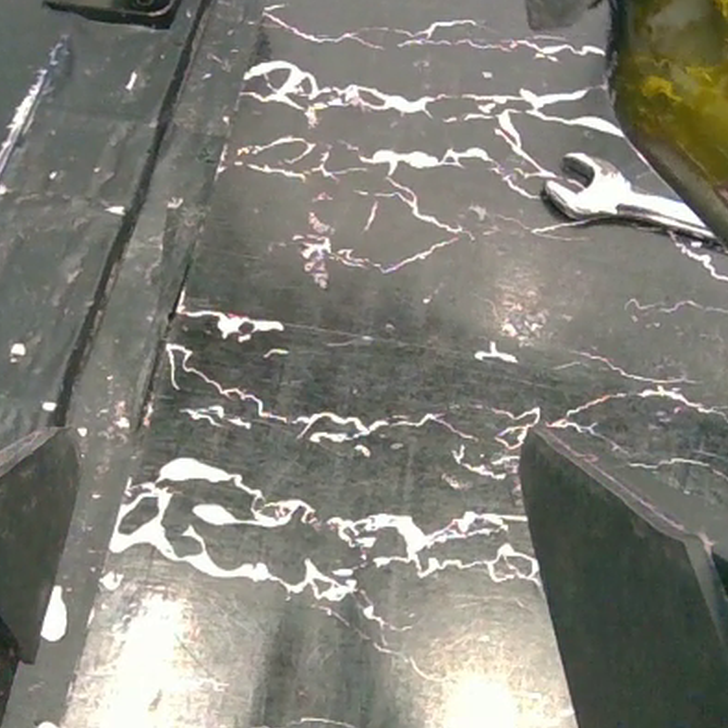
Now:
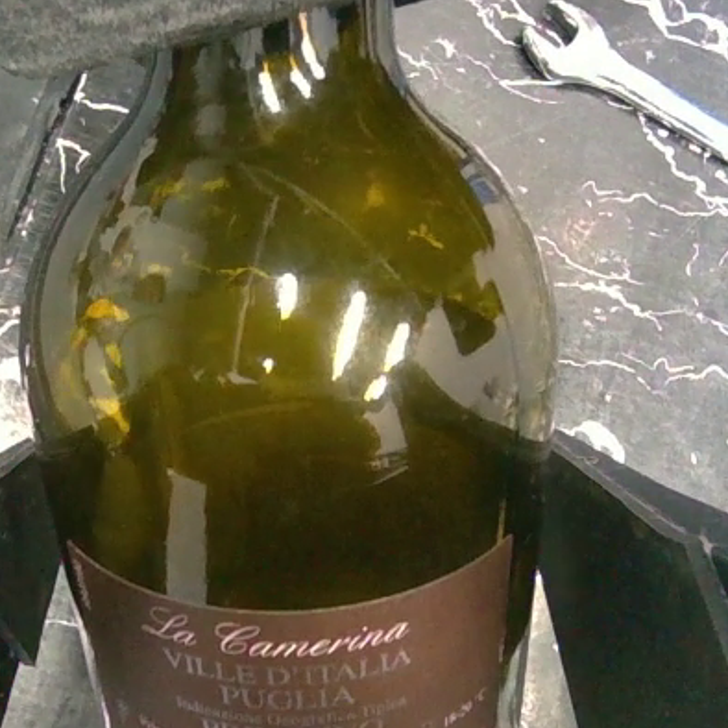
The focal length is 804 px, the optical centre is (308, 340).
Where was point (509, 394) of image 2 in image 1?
moved
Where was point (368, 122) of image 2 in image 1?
moved
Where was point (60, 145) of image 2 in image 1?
[169, 349]
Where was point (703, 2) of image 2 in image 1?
hidden
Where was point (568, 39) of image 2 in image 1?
[587, 183]
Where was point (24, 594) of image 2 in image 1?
on the gripper
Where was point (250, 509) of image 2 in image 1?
moved
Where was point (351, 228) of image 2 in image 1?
moved
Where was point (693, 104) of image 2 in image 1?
hidden
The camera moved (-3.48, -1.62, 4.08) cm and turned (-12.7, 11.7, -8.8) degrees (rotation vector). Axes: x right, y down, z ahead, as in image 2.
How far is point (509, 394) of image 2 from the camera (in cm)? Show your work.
In image 1: it moved, so can't triangulate
Depth ~ 9.9 cm
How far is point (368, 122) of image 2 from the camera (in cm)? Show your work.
In image 1: it moved, so can't triangulate
Depth ~ 9.3 cm
